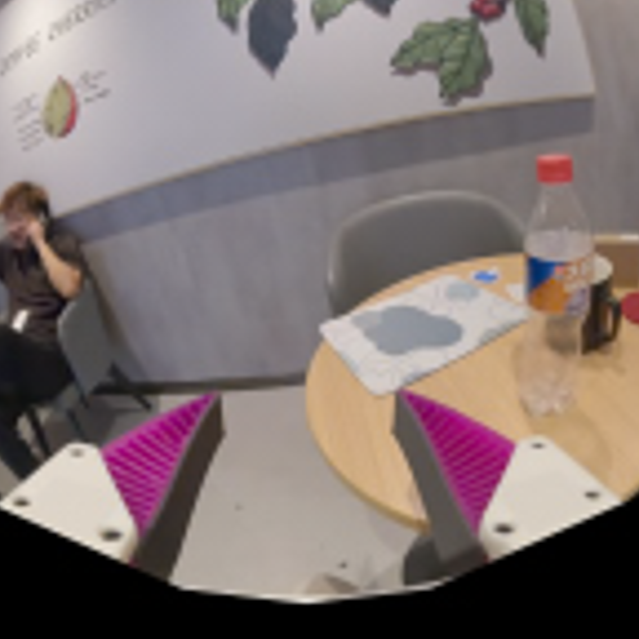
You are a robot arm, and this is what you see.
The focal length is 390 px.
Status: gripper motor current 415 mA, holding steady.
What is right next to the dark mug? A clear plastic bottle with a red cap is next to the dark mug.
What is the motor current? 415 mA
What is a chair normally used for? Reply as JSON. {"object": "chair", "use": "sitting on"}
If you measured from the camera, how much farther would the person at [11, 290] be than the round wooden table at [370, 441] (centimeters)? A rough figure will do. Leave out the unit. 89
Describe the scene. A gripper with magenta ribbed fingers is held in front of a light wooden table in what looks like a café. Several items rest on the table, and a grey chair is behind it. Someone is seated on the left, below a large wall panel with plant illustrations.
